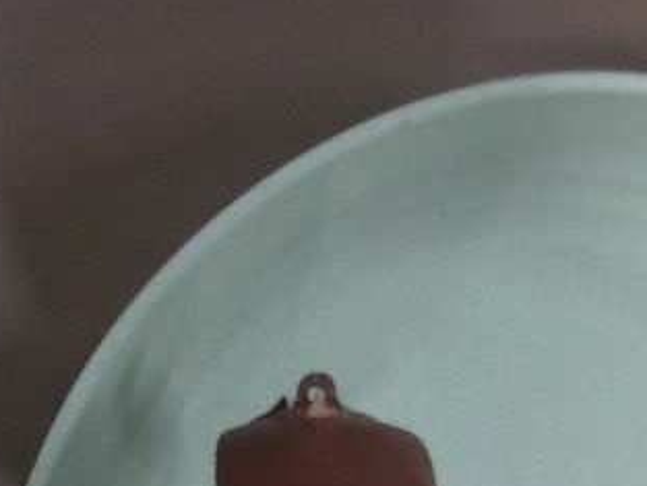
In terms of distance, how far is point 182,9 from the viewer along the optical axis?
0.166 meters

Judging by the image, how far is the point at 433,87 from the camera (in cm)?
18.0

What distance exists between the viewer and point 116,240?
168mm

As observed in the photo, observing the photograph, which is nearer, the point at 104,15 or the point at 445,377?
the point at 104,15

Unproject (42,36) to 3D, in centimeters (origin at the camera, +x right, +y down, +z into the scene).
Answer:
(-4.8, -3.5, 16.1)

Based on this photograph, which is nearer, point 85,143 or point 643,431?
point 85,143

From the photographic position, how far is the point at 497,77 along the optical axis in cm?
18.3

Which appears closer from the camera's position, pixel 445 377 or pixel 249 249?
pixel 249 249

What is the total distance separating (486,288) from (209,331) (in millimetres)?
54

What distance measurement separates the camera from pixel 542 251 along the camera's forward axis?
18.4 centimetres

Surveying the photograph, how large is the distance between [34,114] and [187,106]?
1.05 inches

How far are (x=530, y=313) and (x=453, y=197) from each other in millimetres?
29

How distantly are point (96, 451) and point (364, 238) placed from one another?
0.059 metres

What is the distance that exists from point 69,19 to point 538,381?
11.0 cm

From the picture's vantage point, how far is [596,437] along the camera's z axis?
0.634ft

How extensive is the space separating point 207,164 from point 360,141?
0.034 metres

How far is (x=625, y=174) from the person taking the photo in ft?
0.589

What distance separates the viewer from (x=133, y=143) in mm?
167

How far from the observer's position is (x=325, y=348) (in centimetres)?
17.6

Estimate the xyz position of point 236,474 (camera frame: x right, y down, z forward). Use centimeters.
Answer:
(-1.2, 3.3, 13.5)

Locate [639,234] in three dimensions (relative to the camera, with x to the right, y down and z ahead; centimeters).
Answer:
(6.0, -0.2, 18.7)
